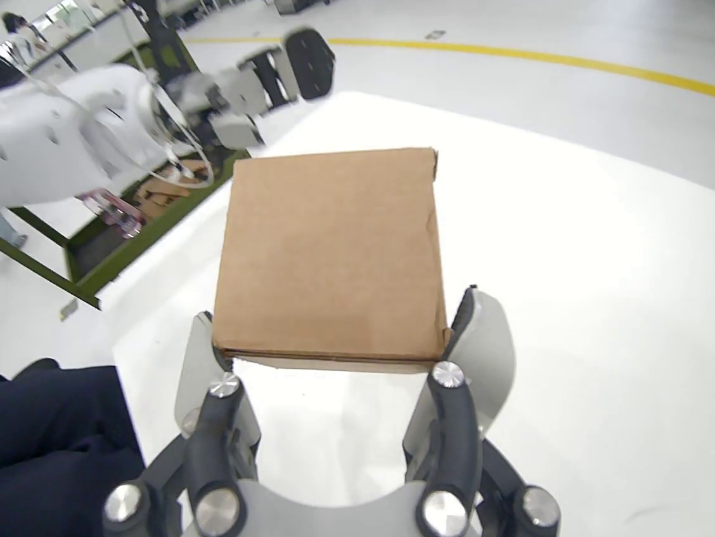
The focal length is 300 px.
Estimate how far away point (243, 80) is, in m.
0.265
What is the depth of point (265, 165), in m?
0.118
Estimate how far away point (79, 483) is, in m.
0.436
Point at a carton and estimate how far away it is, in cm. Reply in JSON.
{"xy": [329, 255], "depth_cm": 10.4}
